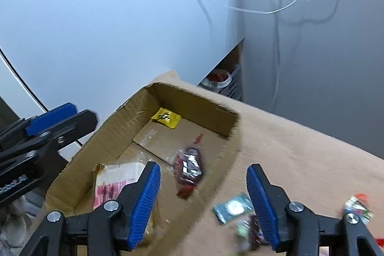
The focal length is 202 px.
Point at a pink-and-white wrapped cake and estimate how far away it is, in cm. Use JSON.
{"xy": [116, 178], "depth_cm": 23.0}
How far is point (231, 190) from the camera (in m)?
0.241
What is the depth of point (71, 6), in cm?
22.6
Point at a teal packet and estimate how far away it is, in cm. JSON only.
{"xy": [233, 208], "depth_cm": 22.1}
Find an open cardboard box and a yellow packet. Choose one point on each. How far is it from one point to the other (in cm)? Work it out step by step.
Open cardboard box: at (218, 108), depth ≈ 25.4 cm
Yellow packet: at (166, 118), depth ≈ 32.3 cm
Offset in the image plane ≈ 7.9 cm
Depth offset = 32.3 − 25.4 = 6.9 cm
Distance = √(offset in the image plane² + depth offset²) = √(7.9² + 6.9²) = 10.5 cm
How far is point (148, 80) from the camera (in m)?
0.424
